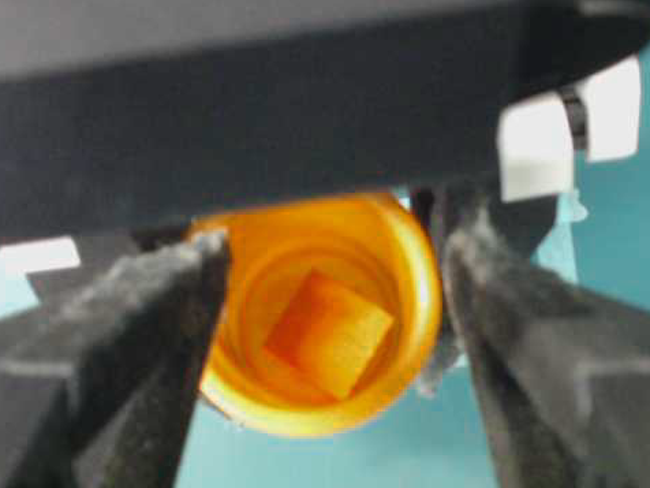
1. Quick one: depth of the spot at <413, 99>? [cm]
8.2 cm
2. Quick one: depth of the spot at <283, 465>? [cm]
28.6 cm
3. Quick one: depth of the spot at <314, 481>? [cm]
28.4 cm
4. Quick one: depth of the spot at <81, 56>? [cm]
7.4 cm
